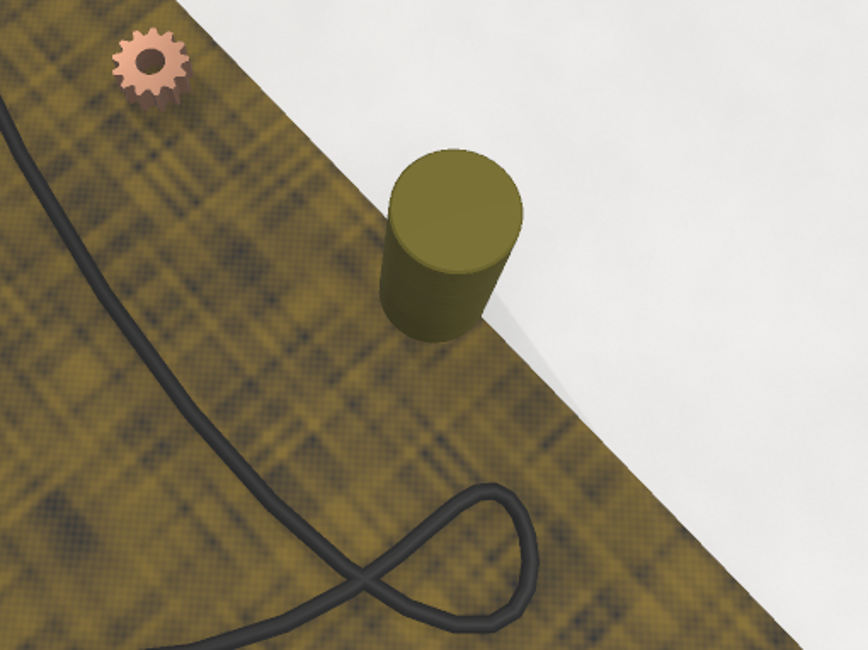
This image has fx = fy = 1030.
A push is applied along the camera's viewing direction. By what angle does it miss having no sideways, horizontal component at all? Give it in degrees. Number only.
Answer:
16
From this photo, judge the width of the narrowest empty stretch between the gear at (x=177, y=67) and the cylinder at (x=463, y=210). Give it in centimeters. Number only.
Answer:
8.3
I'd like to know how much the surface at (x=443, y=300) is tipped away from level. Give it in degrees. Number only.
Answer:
90
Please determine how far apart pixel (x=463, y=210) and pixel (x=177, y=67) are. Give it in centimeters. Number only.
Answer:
11.8
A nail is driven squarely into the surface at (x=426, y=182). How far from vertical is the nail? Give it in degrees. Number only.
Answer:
0
